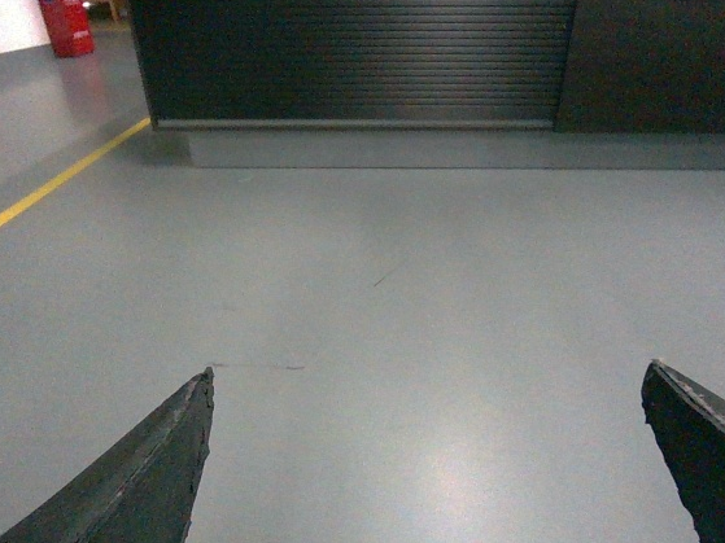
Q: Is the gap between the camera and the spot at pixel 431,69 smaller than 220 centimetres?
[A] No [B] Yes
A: B
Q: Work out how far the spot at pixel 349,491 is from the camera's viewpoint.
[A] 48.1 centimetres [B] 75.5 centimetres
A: B
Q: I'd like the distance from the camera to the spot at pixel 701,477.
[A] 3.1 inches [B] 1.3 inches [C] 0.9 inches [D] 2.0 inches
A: A
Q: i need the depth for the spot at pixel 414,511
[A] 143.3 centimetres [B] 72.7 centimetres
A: B
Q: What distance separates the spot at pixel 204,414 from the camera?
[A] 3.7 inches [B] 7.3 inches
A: A
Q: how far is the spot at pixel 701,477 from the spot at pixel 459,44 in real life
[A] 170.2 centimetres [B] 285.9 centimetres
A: A
